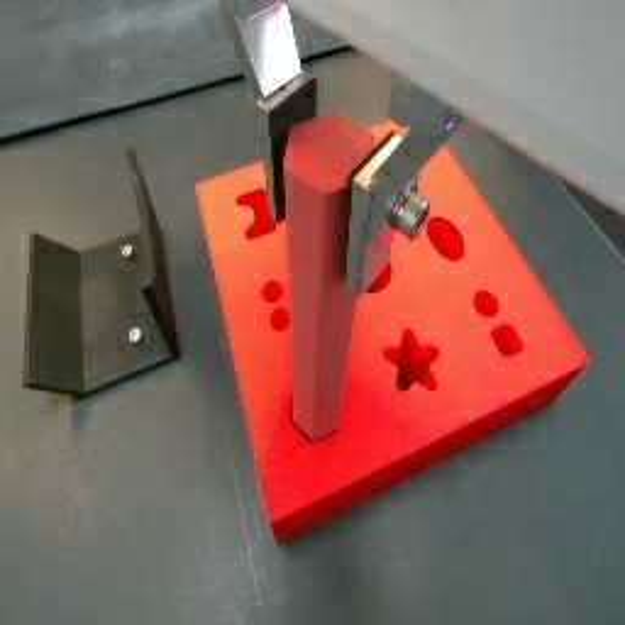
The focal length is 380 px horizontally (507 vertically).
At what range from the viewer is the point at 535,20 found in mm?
59

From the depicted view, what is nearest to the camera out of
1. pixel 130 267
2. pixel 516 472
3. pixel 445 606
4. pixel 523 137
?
pixel 523 137

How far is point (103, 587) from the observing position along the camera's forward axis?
24.2cm

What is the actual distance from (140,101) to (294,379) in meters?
0.40

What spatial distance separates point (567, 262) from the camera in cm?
35.5

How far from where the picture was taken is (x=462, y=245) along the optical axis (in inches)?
11.90

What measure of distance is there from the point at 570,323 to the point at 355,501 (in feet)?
0.74

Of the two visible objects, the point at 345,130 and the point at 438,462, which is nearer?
the point at 345,130

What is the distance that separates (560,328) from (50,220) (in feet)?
1.52

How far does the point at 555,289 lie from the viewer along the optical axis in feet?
1.12

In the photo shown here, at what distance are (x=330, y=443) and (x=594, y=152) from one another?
0.19 metres

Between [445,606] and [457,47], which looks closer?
[457,47]

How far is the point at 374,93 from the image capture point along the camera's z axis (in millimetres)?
476

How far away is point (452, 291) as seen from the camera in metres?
0.28

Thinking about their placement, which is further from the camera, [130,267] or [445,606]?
[130,267]

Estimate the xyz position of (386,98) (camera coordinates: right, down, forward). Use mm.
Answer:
(101, -199, 471)

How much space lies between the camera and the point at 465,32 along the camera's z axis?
67mm

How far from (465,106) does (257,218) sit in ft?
0.93

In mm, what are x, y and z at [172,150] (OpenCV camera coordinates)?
(-152, -138, 431)

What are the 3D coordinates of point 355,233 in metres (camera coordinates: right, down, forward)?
(0.016, -0.019, 0.119)

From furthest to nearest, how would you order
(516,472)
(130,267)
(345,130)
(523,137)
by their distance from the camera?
(130,267) → (516,472) → (345,130) → (523,137)

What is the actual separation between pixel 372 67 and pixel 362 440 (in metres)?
0.41

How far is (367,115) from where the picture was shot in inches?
17.93
